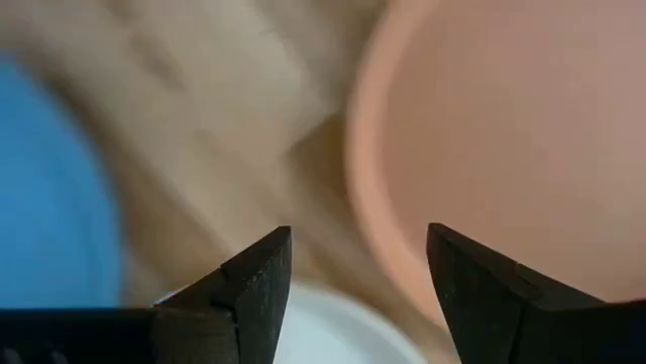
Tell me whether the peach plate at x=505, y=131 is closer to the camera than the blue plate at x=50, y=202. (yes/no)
yes

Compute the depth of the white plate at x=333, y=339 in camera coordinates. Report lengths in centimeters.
16

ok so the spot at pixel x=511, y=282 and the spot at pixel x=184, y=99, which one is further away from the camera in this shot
spot at pixel x=184, y=99

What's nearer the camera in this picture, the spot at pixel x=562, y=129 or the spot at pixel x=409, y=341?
spot at pixel x=562, y=129

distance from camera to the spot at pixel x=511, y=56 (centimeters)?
13

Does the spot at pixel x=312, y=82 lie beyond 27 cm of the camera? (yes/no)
no

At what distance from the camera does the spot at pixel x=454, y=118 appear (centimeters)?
14

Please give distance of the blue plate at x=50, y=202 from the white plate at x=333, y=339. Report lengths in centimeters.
16

